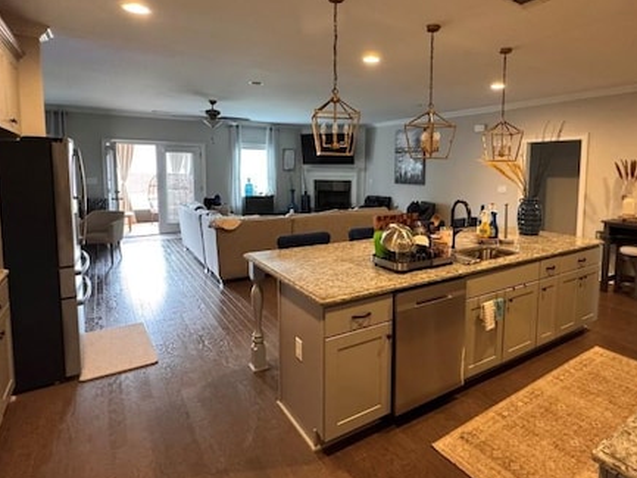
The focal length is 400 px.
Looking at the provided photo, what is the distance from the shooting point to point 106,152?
28.3 feet

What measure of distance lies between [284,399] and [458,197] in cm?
562

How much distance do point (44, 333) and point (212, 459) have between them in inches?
63.6

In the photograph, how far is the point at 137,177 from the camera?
9.90m

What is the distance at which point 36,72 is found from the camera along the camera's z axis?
3.34 m

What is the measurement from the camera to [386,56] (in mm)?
3655

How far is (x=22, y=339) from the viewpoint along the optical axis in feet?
10.2

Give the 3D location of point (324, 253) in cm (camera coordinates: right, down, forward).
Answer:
(7, 10, 307)

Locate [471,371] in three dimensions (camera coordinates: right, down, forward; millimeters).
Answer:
(1078, 914, 2749)

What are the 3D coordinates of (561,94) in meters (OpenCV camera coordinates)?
(3.42, -2.02, 5.04)

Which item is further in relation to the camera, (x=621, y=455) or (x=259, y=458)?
(x=259, y=458)

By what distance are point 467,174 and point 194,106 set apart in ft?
16.7

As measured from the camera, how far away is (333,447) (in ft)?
7.73

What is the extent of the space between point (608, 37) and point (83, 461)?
4490 mm

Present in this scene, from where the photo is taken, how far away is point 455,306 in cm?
250

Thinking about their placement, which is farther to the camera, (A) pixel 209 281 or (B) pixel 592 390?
(A) pixel 209 281

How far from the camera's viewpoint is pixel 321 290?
217 cm

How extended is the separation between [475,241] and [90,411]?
119 inches

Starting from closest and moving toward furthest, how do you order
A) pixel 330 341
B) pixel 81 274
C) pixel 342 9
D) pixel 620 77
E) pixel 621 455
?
pixel 621 455
pixel 330 341
pixel 342 9
pixel 81 274
pixel 620 77

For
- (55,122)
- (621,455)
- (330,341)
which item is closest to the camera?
(621,455)

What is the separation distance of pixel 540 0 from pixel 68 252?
3570 mm

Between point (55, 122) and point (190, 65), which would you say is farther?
point (55, 122)

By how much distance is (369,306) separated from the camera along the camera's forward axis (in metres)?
2.22
